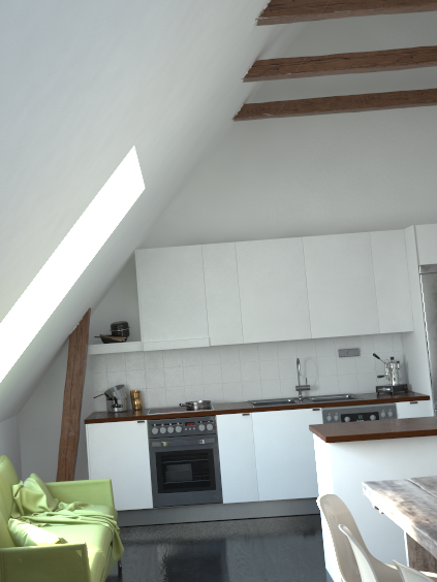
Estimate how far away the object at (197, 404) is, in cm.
816.0
